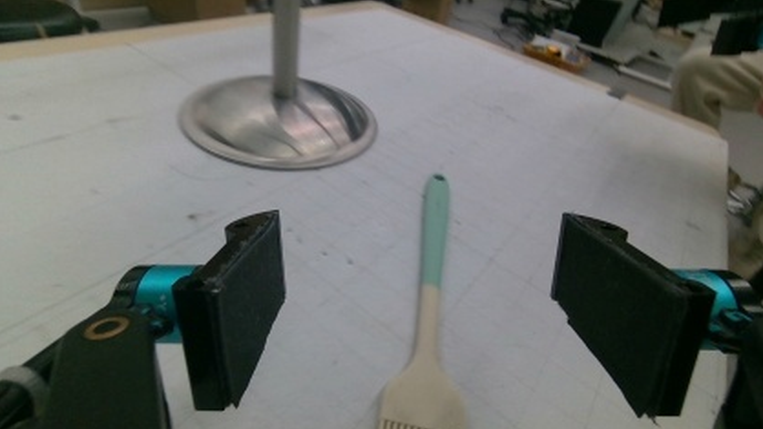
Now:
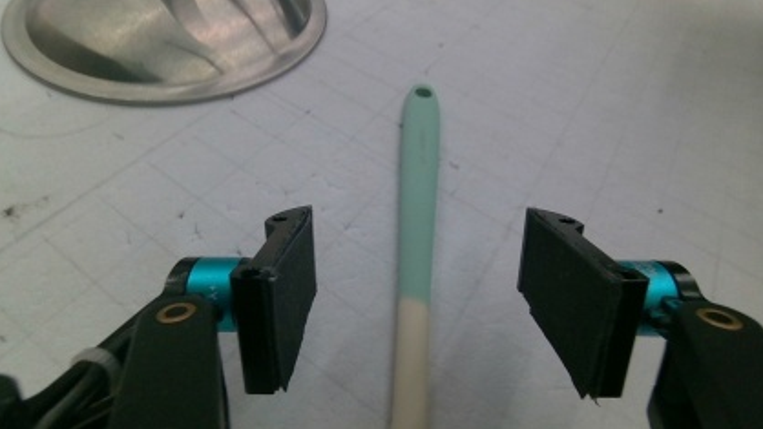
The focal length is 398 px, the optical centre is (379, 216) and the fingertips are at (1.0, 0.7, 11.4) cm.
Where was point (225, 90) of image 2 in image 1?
[310, 165]
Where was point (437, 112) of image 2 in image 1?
[447, 190]
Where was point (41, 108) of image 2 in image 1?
[204, 163]
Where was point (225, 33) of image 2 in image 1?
[306, 132]
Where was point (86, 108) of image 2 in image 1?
[231, 166]
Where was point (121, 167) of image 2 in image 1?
[253, 200]
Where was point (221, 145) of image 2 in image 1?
[311, 195]
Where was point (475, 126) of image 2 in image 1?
[472, 201]
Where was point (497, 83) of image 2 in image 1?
[488, 177]
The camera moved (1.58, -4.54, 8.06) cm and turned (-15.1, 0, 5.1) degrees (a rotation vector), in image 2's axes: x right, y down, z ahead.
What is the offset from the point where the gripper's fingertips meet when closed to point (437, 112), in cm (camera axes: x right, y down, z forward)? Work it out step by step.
Same point in image 1: (447, 190)
Lens distortion: small
Without the rotation = (447, 190) rotated by (15.1, 0, -5.1) degrees = (443, 74)
Parallax in y = 74 − 112 = -38 px
Pixels from centre = 74 − 216 = -142 px
Depth = (focal length × move down − pixels from centre × move ahead) ÷ parallax = (398 × (-4.54) − (-142) × 8.06) ÷ (-38) = (-1806.92 − (-1144.52)) ÷ (-38) = -662.4 ÷ (-38) = 17.4 cm
Right of the camera = (x − centre x) × depth ÷ focal length = (437 − 379) × 17.4 ÷ 398 = 2.5 cm
Down from the camera = (y − centre y) × depth ÷ focal length = (112 − 216) × 17.4 ÷ 398 = -4.5 cm
From the fingertips = (right, down, depth) − fingertips = (2.5, -4.5, 17.4) − (1.0, 0.7, 11.4) = (1.5, -5.2, 6.0) cm
Would closing now pinch that exact spot? no
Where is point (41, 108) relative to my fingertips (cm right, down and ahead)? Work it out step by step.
Same point in image 1: (204, 163)
Lens distortion: small
Without the rotation = (204, 163) rotated by (15.1, 0, -5.1) degrees = (183, 67)
Parallax in x = 183 − 41 = 142 px
Pixels from centre = 183 − 379 = -196 px
Depth = (focal length × move right − pixels from centre × move ahead) ÷ parallax = (398 × 1.58 − (-196) × 8.06) ÷ 142 = (628.84 − (-1579.76)) ÷ 142 = 2208.6 ÷ 142 = 15.6 cm
Right of the camera ≈ -13.5 cm
Down from the camera ≈ -4.3 cm
From the fingertips = (right, down, depth) − fingertips = (-13.5, -4.3, 15.6) − (1.0, 0.7, 11.4) = (-14.5, -5.0, 4.2) cm
Would closing now pinch that exact spot? no
